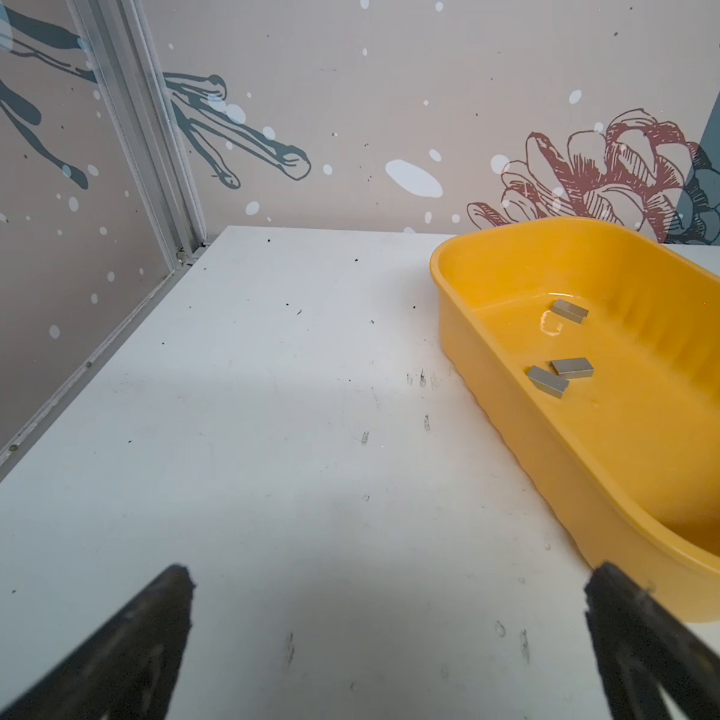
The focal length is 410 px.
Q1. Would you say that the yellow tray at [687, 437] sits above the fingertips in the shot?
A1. yes

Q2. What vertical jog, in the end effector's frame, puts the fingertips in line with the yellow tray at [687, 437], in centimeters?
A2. 6.4 cm down

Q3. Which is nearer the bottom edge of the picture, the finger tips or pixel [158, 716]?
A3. pixel [158, 716]

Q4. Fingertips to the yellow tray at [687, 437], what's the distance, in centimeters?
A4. approximately 23.4 cm

